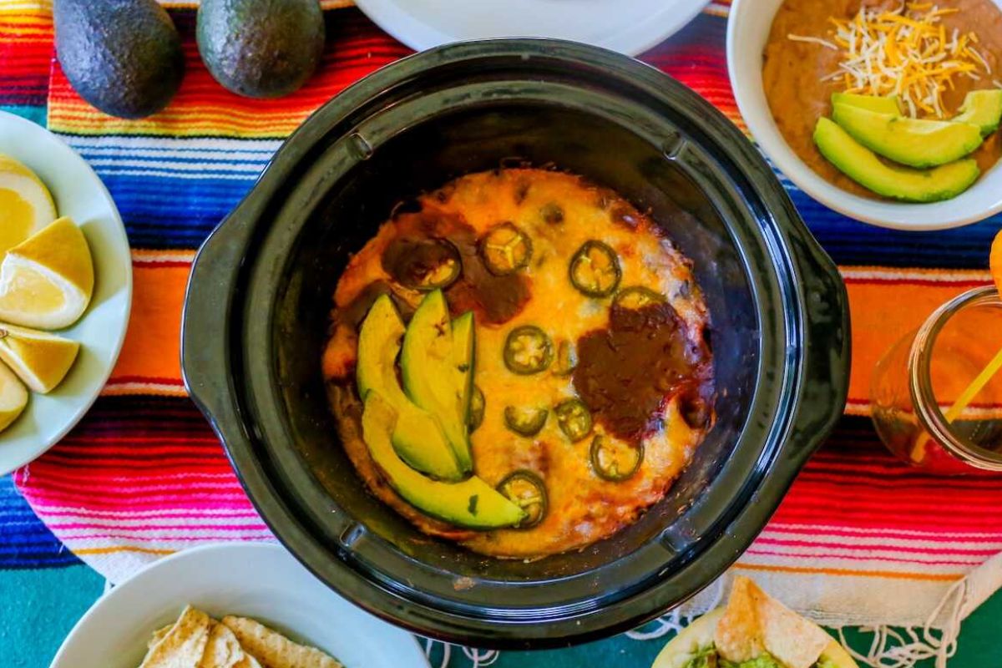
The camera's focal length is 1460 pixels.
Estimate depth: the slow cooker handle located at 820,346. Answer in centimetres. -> 66.6
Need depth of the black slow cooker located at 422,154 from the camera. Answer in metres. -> 0.720
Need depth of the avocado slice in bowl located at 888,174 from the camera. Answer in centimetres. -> 75.7
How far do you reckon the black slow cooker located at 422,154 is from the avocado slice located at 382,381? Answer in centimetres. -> 11.4
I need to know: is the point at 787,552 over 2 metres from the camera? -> No
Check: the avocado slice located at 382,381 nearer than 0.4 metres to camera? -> No
